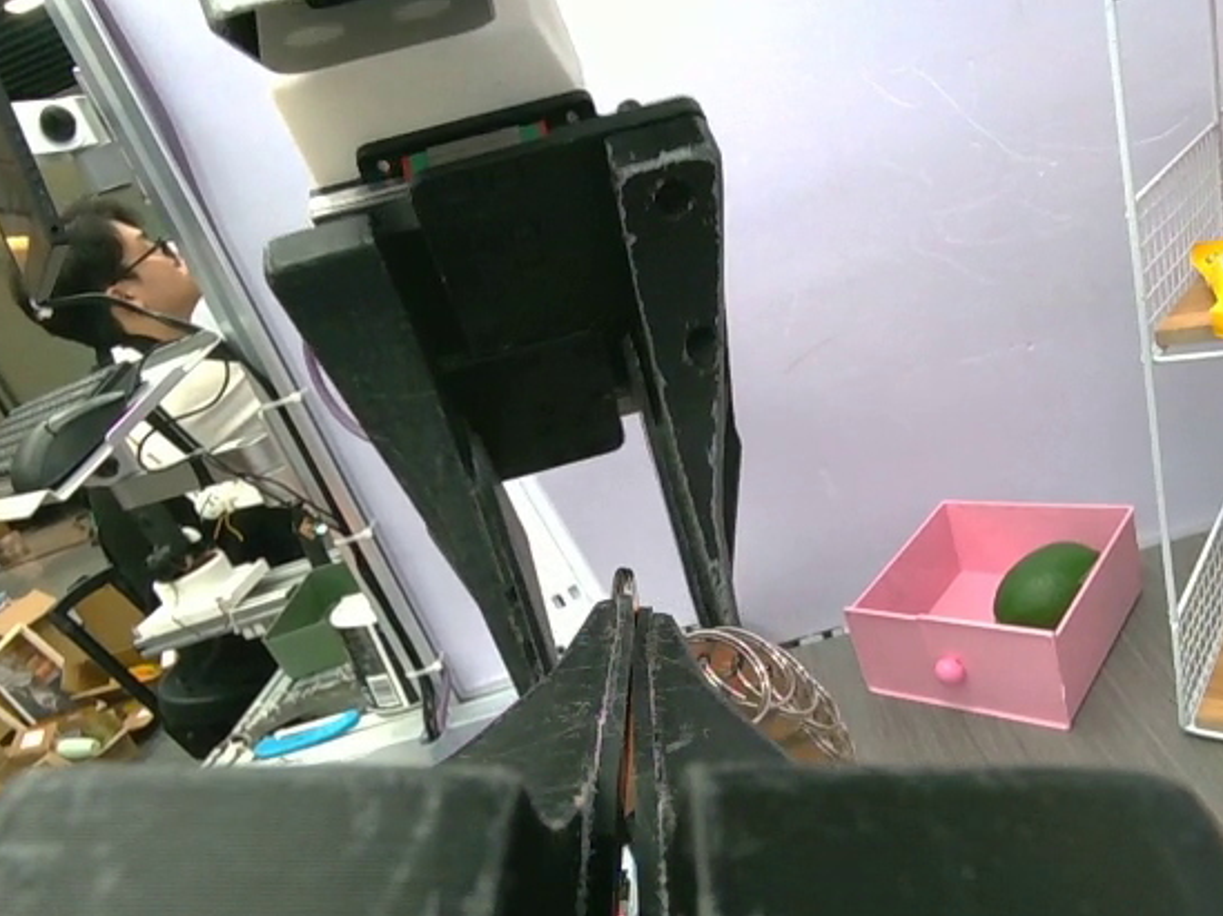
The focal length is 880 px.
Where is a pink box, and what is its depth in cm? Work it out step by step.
Pixel: (927, 642)
Opposite edges: (878, 577), (1123, 623)
Span in the image = sqrt((1123 - 878)^2 + (623 - 577)^2) = 249 px
Physical span ≈ 17.1 cm
Distance from the camera = focal length * physical span / span in the image = 880 * 17.1 / 249 = 60.4 cm
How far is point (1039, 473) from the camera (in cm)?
74.7
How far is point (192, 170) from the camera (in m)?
0.67
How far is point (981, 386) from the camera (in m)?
0.72
